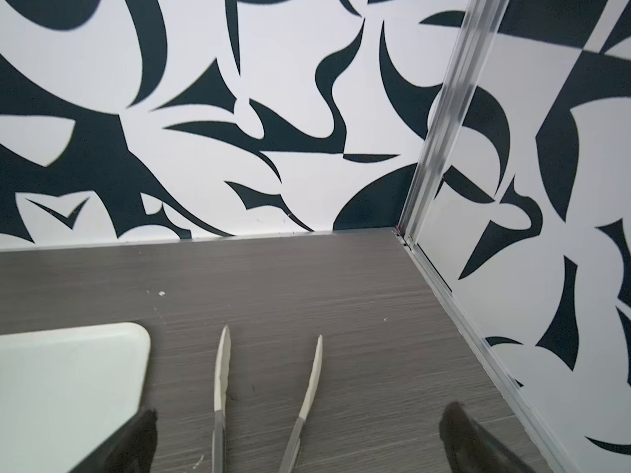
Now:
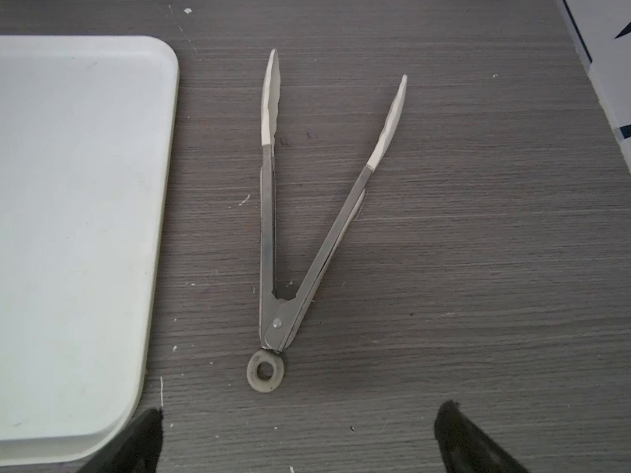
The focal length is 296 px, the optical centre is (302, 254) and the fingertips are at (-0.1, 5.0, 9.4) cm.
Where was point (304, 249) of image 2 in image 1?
out of view
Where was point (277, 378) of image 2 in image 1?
out of view
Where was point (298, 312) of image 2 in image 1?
out of view
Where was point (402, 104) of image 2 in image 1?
[322, 354]
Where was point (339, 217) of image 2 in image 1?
[282, 466]
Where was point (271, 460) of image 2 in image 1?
out of view
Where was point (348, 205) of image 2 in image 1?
[289, 452]
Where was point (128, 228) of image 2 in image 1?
out of view
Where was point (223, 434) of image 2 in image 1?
out of view
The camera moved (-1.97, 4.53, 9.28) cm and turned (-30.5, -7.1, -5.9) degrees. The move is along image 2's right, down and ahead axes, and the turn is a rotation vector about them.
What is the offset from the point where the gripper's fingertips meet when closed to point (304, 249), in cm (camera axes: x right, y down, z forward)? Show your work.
Match in image 1: out of view, so can't triangulate
Depth by eye ≈ 22.1 cm
Right of the camera = (x - centre x) · depth / focal length = (304 - 302) · 22.1 / 296 = 0.1 cm
Down from the camera = (y - centre y) · depth / focal length = (249 - 254) · 22.1 / 296 = -0.4 cm
From the fingertips = (right, down, depth) - fingertips = (0.1, -0.4, 22.1) - (-0.1, 5.0, 9.4) = (0.2, -5.4, 12.7) cm
Between the fingers? no
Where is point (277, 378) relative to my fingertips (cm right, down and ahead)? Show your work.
Match in image 1: out of view, so can't triangulate
Depth by eye ≈ 18.9 cm
Right of the camera ≈ -1.6 cm
Down from the camera ≈ 7.4 cm
From the fingertips = (right, down, depth) - fingertips = (-1.6, 7.4, 18.9) - (-0.1, 5.0, 9.4) = (-1.5, 2.4, 9.5) cm
Between the fingers? no
